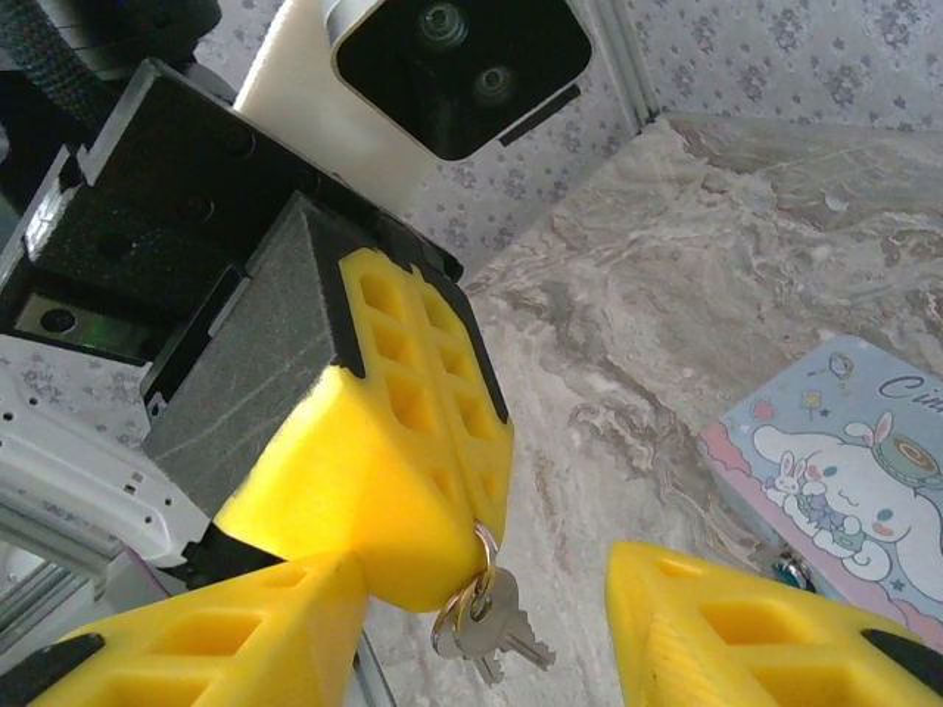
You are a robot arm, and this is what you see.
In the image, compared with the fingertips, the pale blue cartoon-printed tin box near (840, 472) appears higher.
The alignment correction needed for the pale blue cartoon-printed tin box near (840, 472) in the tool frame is 21cm to the right and 13cm down.
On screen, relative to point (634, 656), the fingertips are higher.
